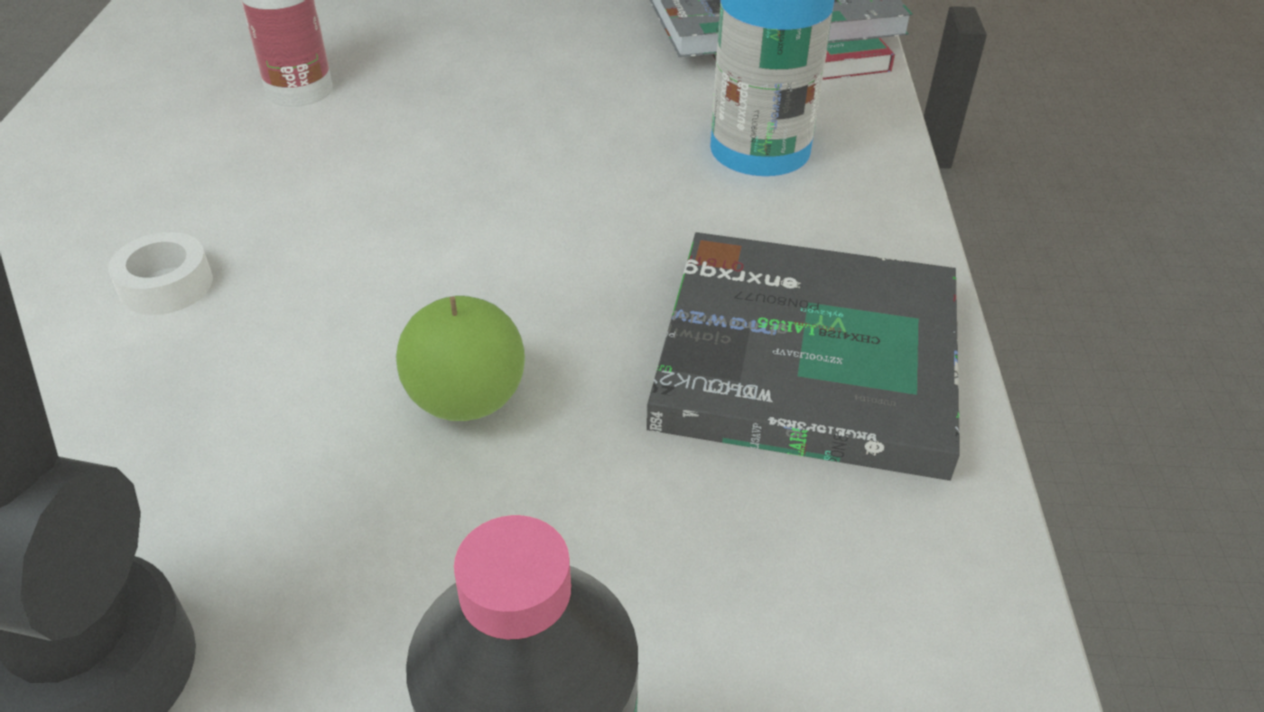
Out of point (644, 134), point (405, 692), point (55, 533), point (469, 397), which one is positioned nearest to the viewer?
point (55, 533)

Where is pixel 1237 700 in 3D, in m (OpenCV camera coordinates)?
(0.724, 0.412, 1.236)

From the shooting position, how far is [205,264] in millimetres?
579

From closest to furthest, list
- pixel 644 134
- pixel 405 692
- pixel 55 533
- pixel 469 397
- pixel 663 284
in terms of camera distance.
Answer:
1. pixel 55 533
2. pixel 405 692
3. pixel 469 397
4. pixel 663 284
5. pixel 644 134

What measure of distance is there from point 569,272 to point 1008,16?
7.504 ft

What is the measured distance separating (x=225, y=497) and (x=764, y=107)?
381mm

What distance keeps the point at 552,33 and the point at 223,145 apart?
26.6 cm

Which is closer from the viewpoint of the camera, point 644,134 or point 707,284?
point 707,284

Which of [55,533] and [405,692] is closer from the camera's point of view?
[55,533]

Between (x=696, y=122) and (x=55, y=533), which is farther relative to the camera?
(x=696, y=122)

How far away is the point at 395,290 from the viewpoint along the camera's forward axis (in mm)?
585

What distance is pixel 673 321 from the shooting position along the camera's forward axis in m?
0.539

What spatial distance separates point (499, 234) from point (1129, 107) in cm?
202.0

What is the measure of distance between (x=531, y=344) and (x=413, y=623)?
0.572 feet

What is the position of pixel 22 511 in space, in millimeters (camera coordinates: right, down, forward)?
(-188, 48, 319)

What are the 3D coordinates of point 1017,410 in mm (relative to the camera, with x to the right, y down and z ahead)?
(588, 83, 1575)

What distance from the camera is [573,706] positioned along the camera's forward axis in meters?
0.280

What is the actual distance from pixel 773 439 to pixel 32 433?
12.14 inches

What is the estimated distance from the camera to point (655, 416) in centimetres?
50.2

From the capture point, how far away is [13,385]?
31.2 cm

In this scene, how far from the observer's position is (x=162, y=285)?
1.828 ft

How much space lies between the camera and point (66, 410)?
1.694 ft

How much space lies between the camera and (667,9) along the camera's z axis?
0.772 meters
